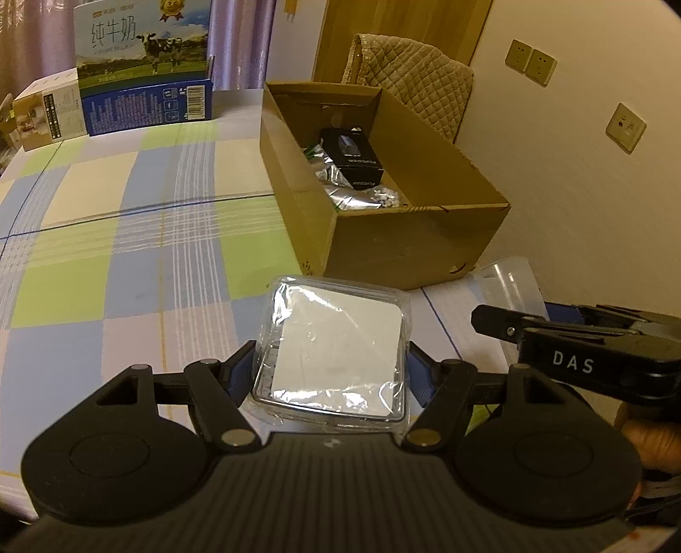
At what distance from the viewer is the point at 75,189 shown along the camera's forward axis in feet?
1.249

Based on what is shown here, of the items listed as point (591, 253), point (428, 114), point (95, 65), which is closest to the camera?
point (95, 65)

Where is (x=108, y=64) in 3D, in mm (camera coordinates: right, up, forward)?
(-417, 384, 385)

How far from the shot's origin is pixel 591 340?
0.326ft

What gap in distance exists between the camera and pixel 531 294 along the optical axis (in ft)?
0.595

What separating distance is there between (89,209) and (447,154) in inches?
20.39

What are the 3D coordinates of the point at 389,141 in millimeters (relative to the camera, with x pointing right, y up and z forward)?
(99, 222, 511)

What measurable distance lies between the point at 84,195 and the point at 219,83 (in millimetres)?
1271

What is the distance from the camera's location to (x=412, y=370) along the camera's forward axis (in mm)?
126

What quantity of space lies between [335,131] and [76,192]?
45.3 centimetres

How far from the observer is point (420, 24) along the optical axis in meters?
0.670

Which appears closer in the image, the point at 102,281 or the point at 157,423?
the point at 157,423

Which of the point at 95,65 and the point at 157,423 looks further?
the point at 95,65

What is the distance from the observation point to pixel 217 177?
1.479 feet

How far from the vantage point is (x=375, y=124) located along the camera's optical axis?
54.0 centimetres

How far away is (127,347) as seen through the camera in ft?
0.851

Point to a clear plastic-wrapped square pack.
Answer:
[336, 353]

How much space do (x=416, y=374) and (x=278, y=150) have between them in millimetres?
338

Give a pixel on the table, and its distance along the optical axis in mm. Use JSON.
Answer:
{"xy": [128, 220], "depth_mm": 364}
